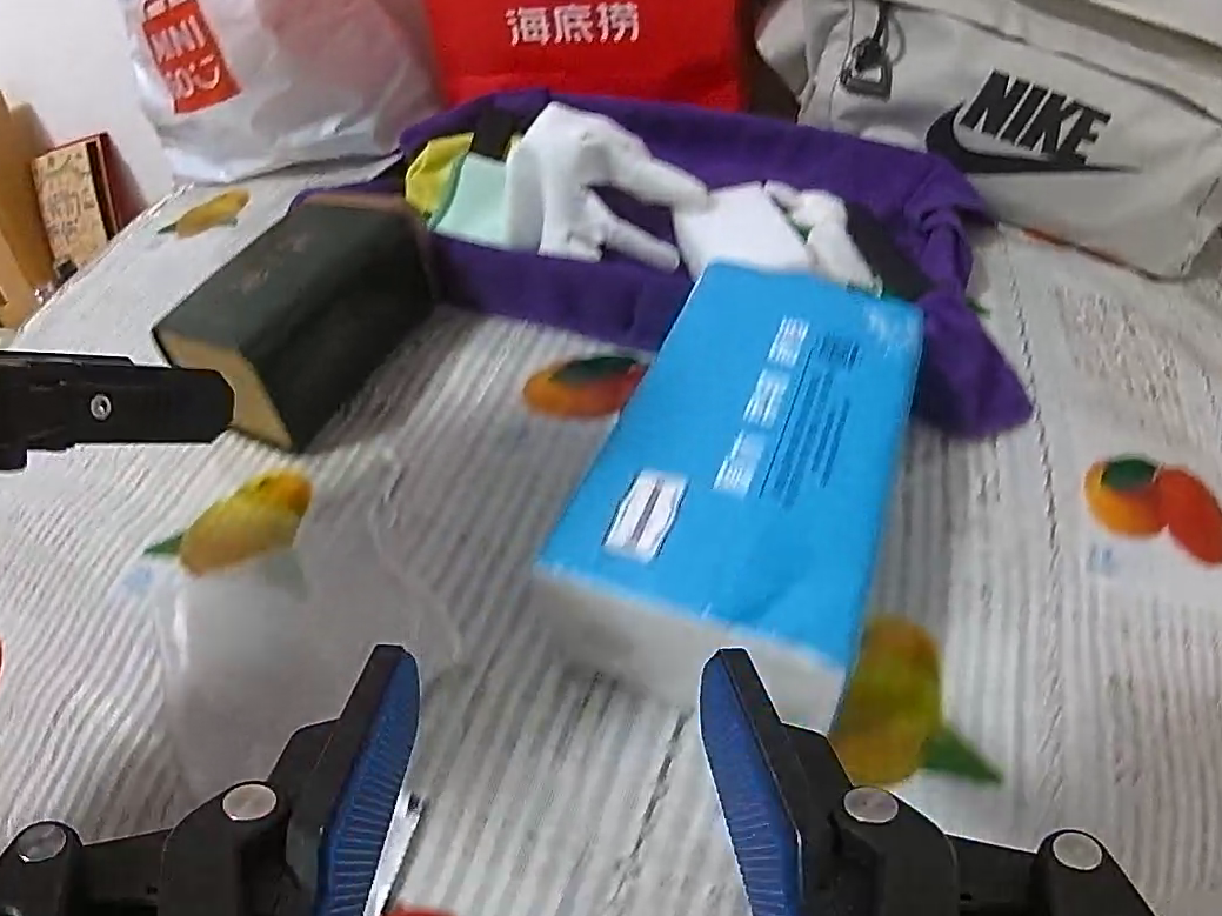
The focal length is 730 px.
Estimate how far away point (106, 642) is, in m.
0.251
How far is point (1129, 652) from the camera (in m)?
0.197
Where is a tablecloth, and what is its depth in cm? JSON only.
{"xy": [1074, 740], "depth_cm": 18.2}
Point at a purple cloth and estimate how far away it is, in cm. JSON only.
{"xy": [546, 280], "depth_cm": 32.8}
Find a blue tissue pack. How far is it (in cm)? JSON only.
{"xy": [732, 469], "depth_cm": 19.9}
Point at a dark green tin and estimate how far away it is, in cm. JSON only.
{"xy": [311, 315], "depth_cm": 28.9}
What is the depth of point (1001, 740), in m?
0.189
